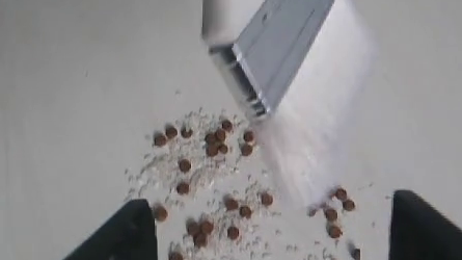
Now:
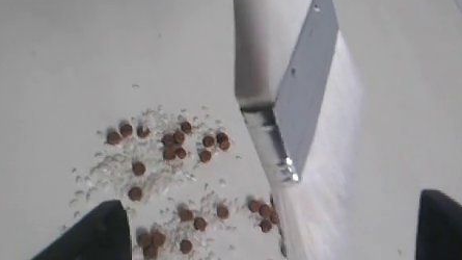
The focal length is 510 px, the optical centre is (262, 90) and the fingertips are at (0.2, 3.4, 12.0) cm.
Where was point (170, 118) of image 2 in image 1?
[211, 118]
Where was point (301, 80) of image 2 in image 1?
[275, 25]
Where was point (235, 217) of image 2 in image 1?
[279, 204]
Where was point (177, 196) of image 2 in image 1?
[222, 187]
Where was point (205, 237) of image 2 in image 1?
[251, 224]
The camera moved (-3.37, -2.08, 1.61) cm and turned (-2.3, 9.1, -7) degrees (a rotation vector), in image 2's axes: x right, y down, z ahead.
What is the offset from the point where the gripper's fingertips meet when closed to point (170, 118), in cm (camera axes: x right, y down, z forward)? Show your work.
Same point in image 1: (211, 118)
Lens distortion: small
Without the rotation = (211, 118) rotated by (2.3, -9.1, 7) degrees = (126, 86)
Shift in x = 126 - 170 = -44 px
Pixels from centre = 126 - 262 = -136 px
Depth = (focal length * move right - pixels from centre * move ahead) / shift = (510 * (-3.37) - (-136) * 1.61) / (-44) = (-1718.7 - (-218.96)) / (-44) = -1499.74 / (-44) = 34.1 cm
Right of the camera = (x - centre x) * depth / focal length = (170 - 262) * 34.1 / 510 = -6.2 cm
Down from the camera = (y - centre y) * depth / focal length = (118 - 90) * 34.1 / 510 = 1.9 cm
From the fingertips = (right, down, depth) - fingertips = (-6.2, 1.9, 34.1) - (0.2, 3.4, 12.0) = (-6.4, -1.5, 22.1) cm
Between the fingers? no
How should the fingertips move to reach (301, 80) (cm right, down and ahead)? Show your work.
Same point in image 1: (275, 25)
Lens distortion: small
Without the rotation = (275, 25) rotated by (2.3, -9.1, 7) degrees = (203, 1)
Shift in x = 203 - 301 = -98 px
Pixels from centre = 203 - 262 = -59 px
Depth = (focal length * move right - pixels from centre * move ahead) / shift = (510 * (-3.37) - (-59) * 1.61) / (-98) = (-1718.7 - (-94.99)) / (-98) = -1623.71 / (-98) = 16.6 cm
Right of the camera = (x - centre x) * depth / focal length = (301 - 262) * 16.6 / 510 = 1.3 cm
Down from the camera = (y - centre y) * depth / focal length = (80 - 90) * 16.6 / 510 = -0.3 cm
From the fingertips = (right, down, depth) - fingertips = (1.3, -0.3, 16.6) - (0.2, 3.4, 12.0) = (1.1, -3.7, 4.6) cm
Between the fingers? no
